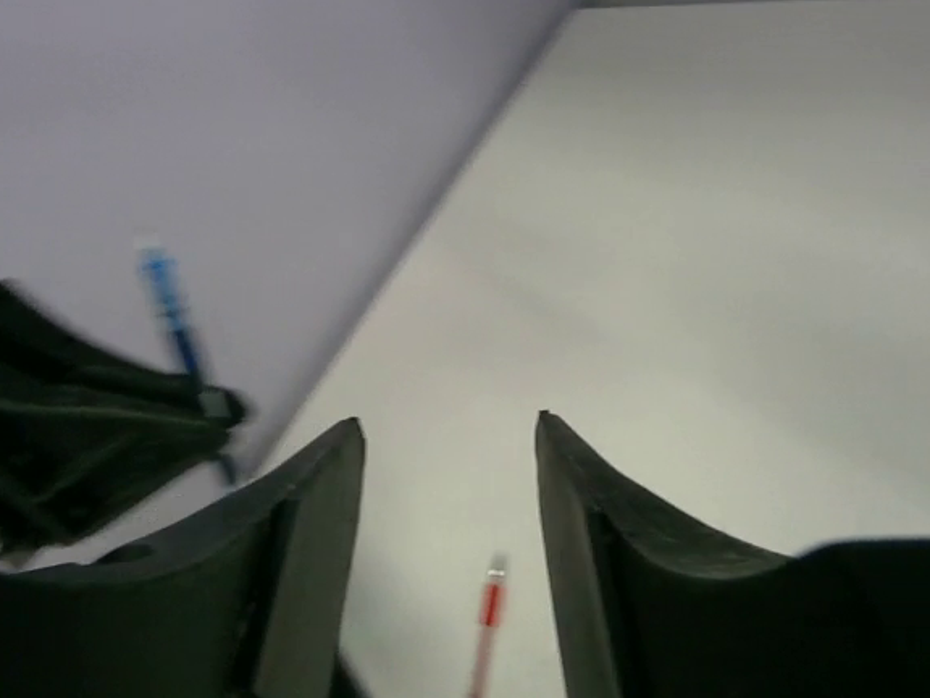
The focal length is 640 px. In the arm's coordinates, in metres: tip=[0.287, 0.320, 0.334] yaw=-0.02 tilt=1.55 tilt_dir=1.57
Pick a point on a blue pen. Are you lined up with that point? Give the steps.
Blue pen: at (175, 325)
Spot straight below the gripper: (811, 662)
Gap right in the picture ≈ -0.114 m
Gap up in the picture ≈ 0.076 m
Picture right, in the arm's axes = (cos(yaw), sin(yaw)) = (cos(-0.02), sin(-0.02)) = (1.000, -0.020)
Picture up, in the arm's axes = (-sin(yaw), cos(yaw)) = (0.020, 1.000)
Move = gap right · picture right + gap up · picture up = -0.114 · (1.000, -0.020) + 0.076 · (0.020, 1.000) = (-0.112, 0.078) m
Goal = tip + move = (0.287, 0.320) + (-0.112, 0.078) = (0.175, 0.398) m
Length of the move = √((-0.112)² + 0.078²) = 0.136 m
Lined up (within 0.02 m)? 0.136 ≥ 0.02, so no
